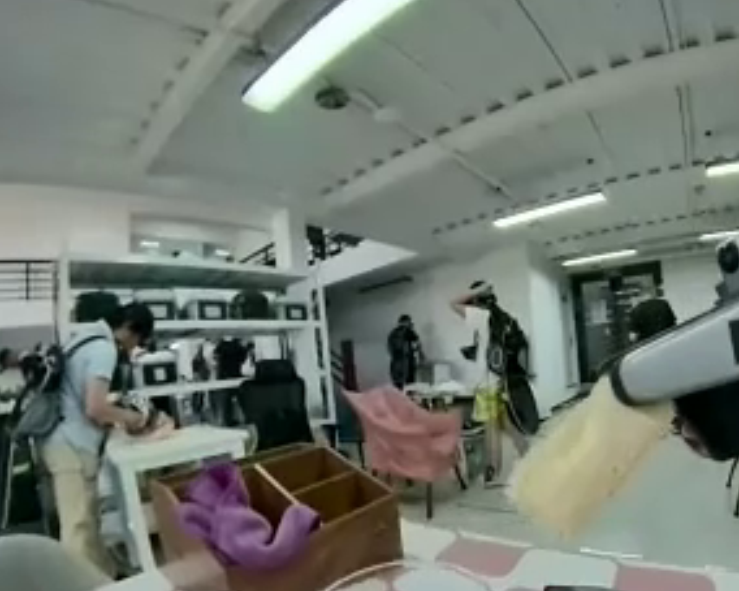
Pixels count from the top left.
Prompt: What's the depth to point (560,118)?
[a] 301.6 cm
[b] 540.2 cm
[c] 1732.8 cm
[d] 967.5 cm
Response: [a]

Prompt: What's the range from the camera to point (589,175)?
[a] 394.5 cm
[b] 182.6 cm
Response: [a]

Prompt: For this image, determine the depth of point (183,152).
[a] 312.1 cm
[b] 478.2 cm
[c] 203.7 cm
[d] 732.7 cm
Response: [a]

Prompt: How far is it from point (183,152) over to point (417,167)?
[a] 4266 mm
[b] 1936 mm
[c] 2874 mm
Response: [b]

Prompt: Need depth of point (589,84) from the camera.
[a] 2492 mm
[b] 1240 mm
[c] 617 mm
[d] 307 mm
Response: [a]

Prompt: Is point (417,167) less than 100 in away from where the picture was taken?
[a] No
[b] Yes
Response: [a]

